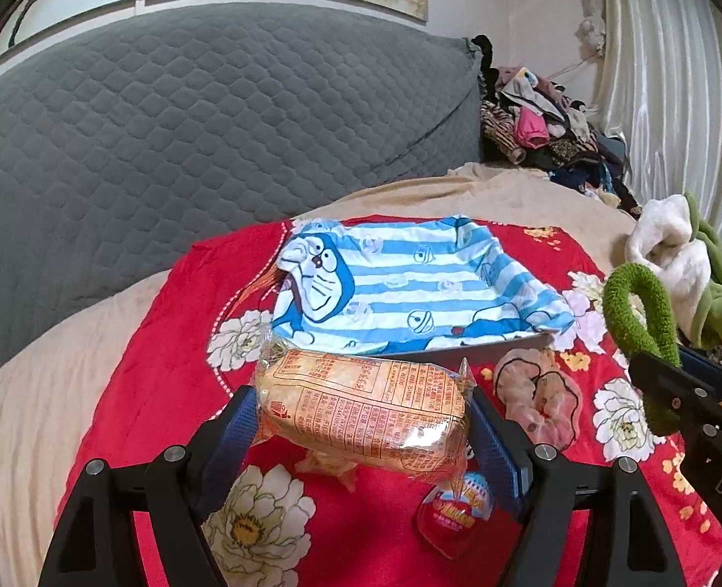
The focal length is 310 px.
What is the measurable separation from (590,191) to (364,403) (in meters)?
1.51

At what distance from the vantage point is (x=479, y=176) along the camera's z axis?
1.02 m

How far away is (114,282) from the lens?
477 millimetres

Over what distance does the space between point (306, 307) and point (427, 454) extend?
11.84 inches

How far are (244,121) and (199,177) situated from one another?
15.9cm

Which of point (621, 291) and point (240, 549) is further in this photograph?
point (240, 549)

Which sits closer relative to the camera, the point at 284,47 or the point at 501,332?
the point at 501,332

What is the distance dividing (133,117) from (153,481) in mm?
646

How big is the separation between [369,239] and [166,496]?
1.470 ft

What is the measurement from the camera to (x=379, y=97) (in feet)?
2.58

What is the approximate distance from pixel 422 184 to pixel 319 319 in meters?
0.61

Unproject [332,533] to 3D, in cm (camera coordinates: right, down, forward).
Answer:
(-2.3, 19.1, 19.1)

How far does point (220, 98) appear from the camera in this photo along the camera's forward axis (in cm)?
50.8

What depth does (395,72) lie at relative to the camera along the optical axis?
79.3 cm

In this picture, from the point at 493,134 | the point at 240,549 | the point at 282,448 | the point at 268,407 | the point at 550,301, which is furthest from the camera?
the point at 493,134

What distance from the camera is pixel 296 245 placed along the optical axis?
0.44m

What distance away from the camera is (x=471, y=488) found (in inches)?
7.38

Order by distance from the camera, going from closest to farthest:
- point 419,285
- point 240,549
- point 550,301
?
point 240,549, point 550,301, point 419,285

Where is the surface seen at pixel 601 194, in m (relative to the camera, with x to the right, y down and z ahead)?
(1.127, -0.479, 1.073)

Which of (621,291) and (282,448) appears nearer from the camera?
(621,291)

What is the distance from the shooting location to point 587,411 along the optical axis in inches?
9.88

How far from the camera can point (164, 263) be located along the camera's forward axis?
1.797ft

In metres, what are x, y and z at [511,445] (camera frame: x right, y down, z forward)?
(0.043, 0.044, 0.074)
